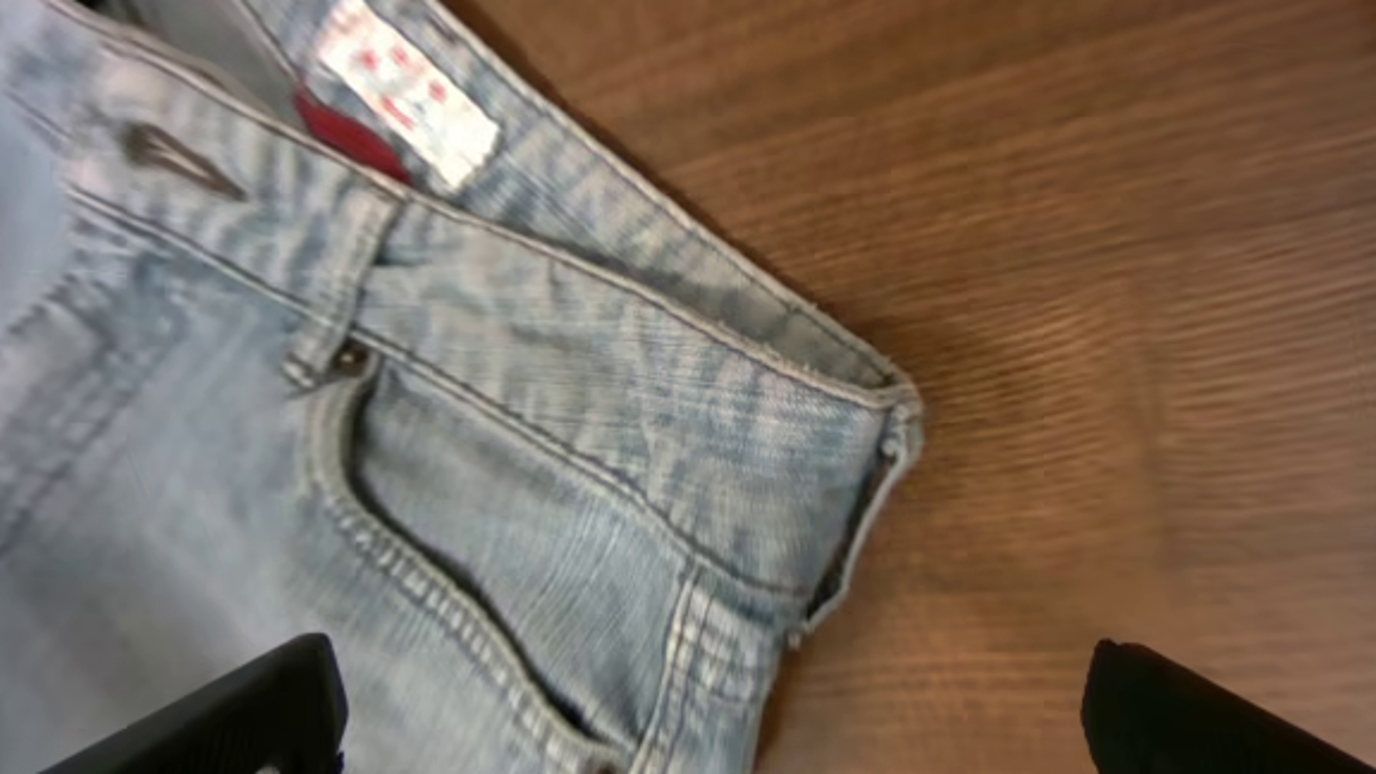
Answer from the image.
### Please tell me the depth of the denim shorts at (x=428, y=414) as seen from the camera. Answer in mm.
About 183 mm.

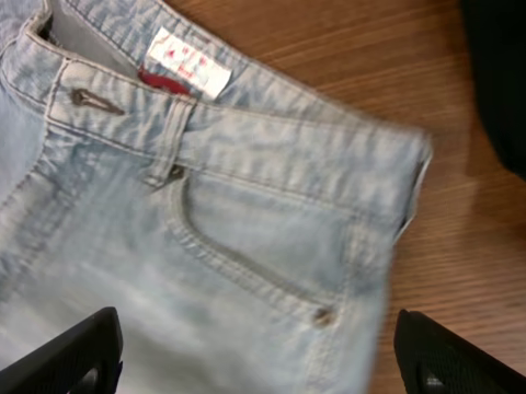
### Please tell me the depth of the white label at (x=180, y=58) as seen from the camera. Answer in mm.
About 210 mm.

